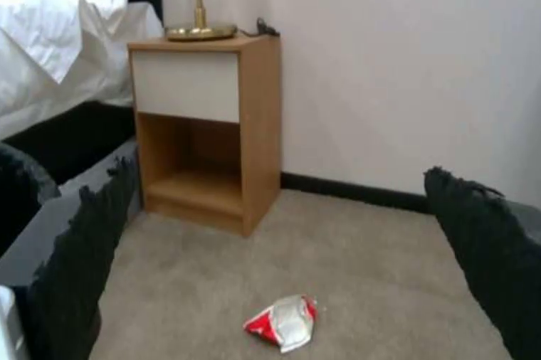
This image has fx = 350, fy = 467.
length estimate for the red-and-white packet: 13.3 cm.
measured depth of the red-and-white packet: 75.3 cm.
